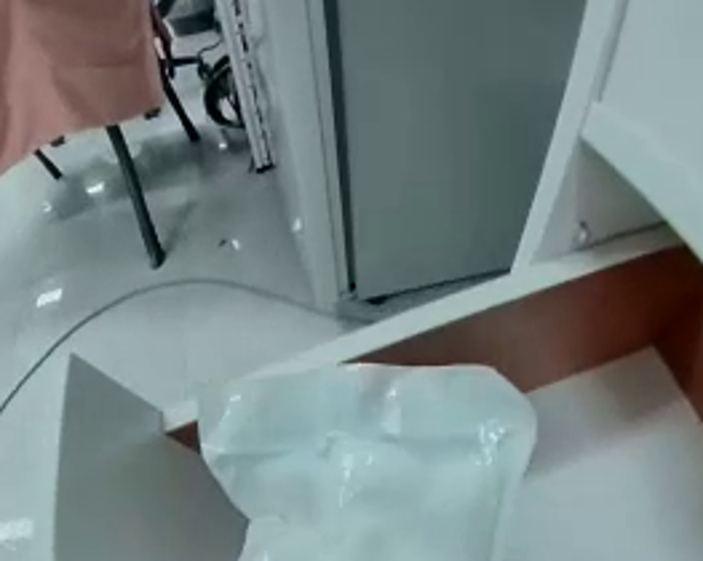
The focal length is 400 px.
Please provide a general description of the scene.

The photo looks down into an open white drawer with a reddish-brown interior side, and a shiny, wrinkled, pale item is in front of it. Beyond the drawer are a large grey panel and a glossy, pale floor with a cable running across it. At the upper left, a pinkish cloth hangs above dark legs, and a black wheel is visible in the background.

Give me the range from the camera to the spot at column 645, row 434. Answer in centimetres. Answer in a sentence.

The camera is separated from the spot at column 645, row 434 by 19.8 cm.

Less than 40 cm between the lens and the spot at column 9, row 378? (Y/N)

N

Tell me the distance between the camera and the drawer floor at pixel column 656, row 540. Answer in centimetres. Answer in a sentence.

The drawer floor at pixel column 656, row 540 has a depth from the camera of 15.6 cm.

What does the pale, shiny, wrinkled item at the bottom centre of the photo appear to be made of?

Thin plastic

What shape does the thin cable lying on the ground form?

A long, curved arc

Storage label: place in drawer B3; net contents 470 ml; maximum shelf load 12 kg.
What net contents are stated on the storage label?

The label states net contents of 470 ml.

